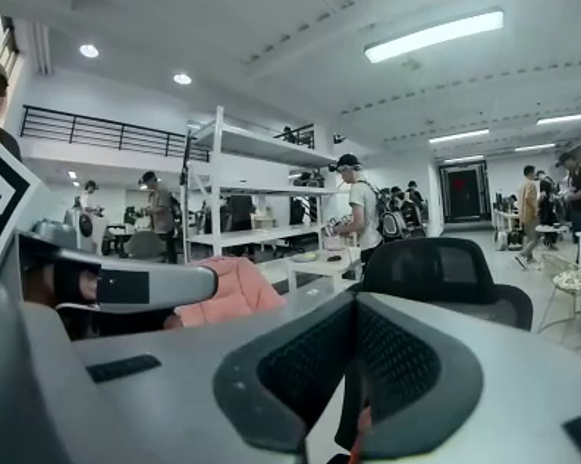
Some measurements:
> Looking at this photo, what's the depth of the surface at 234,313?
1.58 meters.
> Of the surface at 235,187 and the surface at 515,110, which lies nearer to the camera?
The surface at 235,187.
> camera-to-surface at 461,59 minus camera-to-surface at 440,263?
1.08 meters.
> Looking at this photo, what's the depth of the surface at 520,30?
0.81 meters.
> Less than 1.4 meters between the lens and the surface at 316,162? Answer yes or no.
No.
